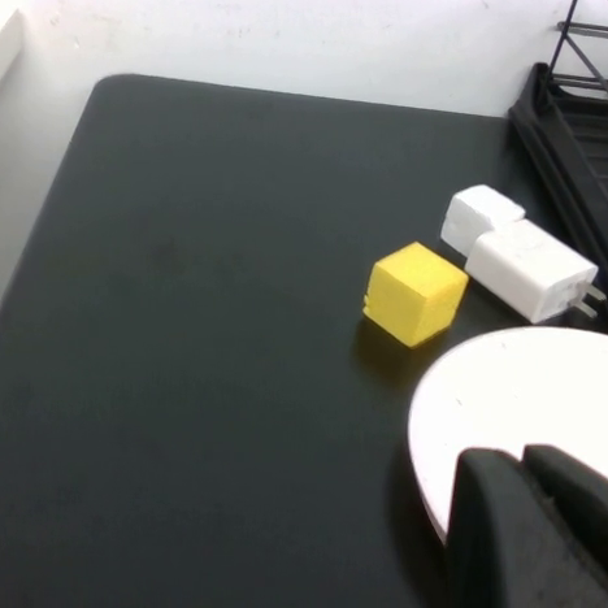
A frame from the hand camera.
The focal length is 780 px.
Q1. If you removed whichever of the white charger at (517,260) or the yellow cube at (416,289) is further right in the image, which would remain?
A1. The yellow cube

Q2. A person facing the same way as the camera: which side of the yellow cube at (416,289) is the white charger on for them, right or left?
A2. Right

